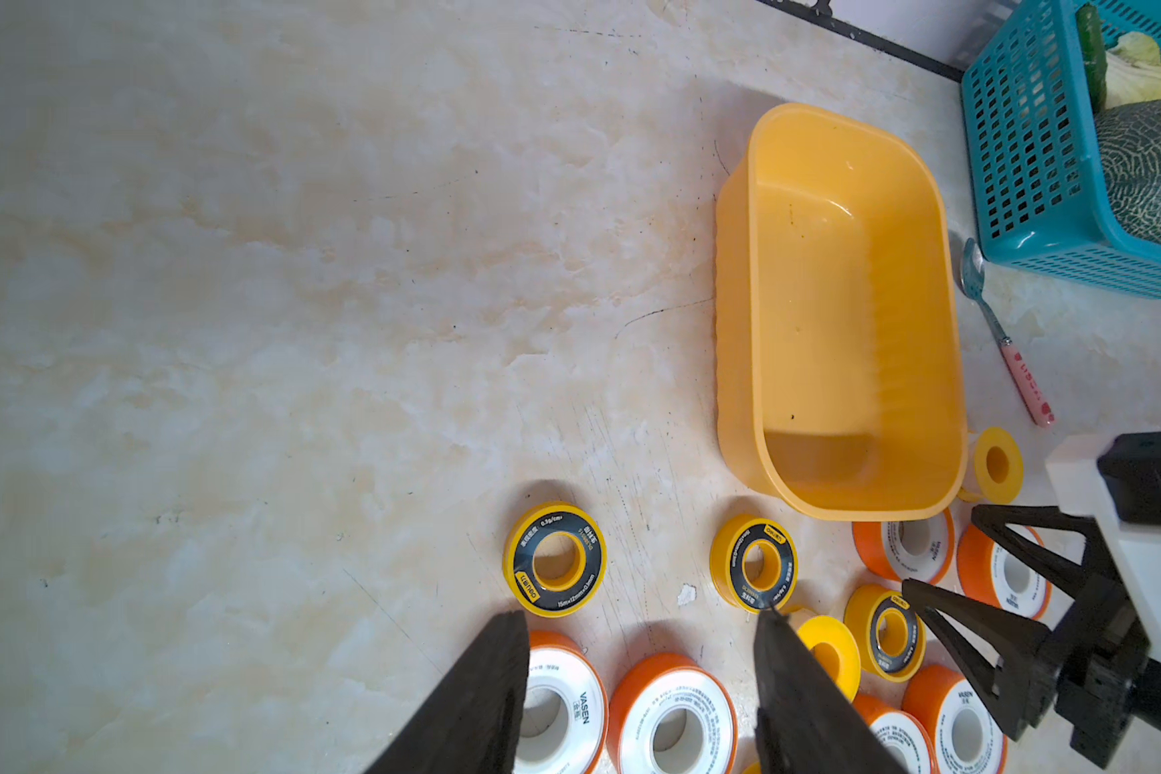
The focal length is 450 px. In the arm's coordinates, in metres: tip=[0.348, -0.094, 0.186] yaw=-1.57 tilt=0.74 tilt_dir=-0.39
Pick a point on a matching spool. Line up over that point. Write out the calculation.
Matching spool: at (556, 592)
Going straight down, the gripper lands at: (534, 551)
Error right in the picture: about 0.012 m
Error up in the picture: about -0.020 m
Picture right, in the arm's axes = (cos(yaw), sin(yaw)) = (cos(-1.57), sin(-1.57)) = (0.001, -1.000)
Picture up, in the arm's axes = (-sin(yaw), cos(yaw)) = (1.000, 0.001)
Move = error right * picture right + error up * picture up = 0.012 * (0.001, -1.000) + (-0.020) * (1.000, 0.001) = (-0.020, -0.012) m
Goal = tip + move = (0.348, -0.094) + (-0.020, -0.012) = (0.328, -0.106) m
Distance to move = sqrt((-0.020)^2 + (-0.012)^2) = 0.023 m
Already lined up (within 0.02 m)? 0.023 >= 0.02, so no
